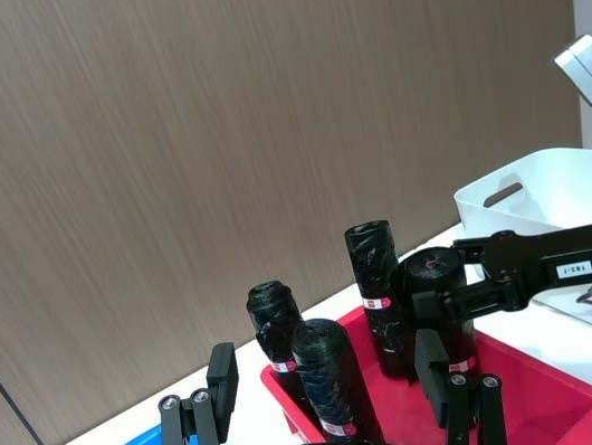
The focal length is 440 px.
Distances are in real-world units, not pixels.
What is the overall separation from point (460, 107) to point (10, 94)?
0.601 m

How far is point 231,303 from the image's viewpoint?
591mm

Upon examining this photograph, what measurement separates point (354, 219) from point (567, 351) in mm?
313

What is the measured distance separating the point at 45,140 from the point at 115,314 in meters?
0.212

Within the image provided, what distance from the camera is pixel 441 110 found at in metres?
0.668

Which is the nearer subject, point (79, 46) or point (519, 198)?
point (79, 46)

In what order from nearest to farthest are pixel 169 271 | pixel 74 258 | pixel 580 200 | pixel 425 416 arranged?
pixel 425 416 → pixel 74 258 → pixel 169 271 → pixel 580 200

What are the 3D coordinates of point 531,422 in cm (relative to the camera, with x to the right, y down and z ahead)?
(19.6, 16.6, 36.4)

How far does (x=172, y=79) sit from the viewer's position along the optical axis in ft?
1.645

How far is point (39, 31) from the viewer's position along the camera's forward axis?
1.446 feet

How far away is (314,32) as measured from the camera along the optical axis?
0.557 meters

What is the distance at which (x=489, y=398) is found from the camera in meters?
0.151

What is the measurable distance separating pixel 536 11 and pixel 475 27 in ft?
0.452

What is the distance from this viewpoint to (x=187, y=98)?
1.680ft

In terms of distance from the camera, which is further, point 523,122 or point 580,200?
point 523,122

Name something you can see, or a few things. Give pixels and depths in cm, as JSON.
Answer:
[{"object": "black roll", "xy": [328, 381], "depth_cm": 29.5}]

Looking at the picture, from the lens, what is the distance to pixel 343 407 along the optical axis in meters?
0.304

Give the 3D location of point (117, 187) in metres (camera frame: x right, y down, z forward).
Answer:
(-0.202, -0.040, 0.502)
